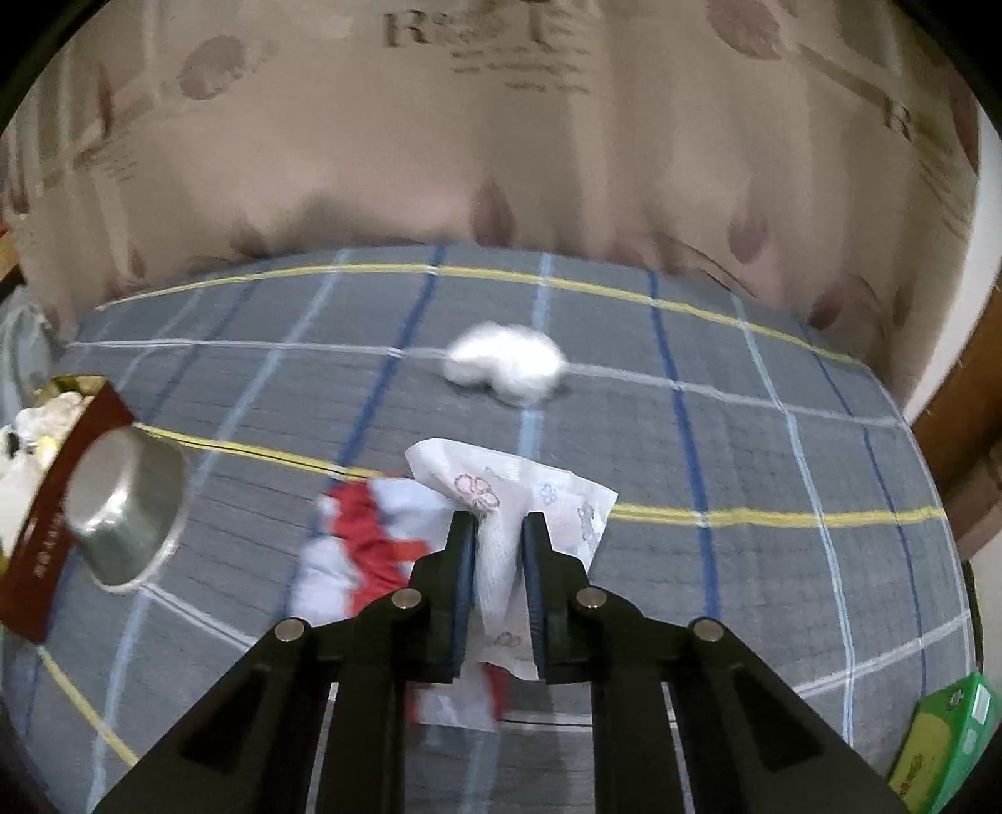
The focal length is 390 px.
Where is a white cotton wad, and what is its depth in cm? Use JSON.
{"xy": [504, 363], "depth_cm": 23.2}
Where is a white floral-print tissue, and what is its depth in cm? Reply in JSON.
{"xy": [520, 501], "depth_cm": 12.8}
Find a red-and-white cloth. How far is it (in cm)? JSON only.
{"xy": [360, 551], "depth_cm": 14.8}
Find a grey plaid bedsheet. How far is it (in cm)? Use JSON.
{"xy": [783, 451], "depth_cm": 22.6}
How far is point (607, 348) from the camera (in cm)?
28.5
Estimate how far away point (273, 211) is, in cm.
31.7
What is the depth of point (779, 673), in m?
0.13
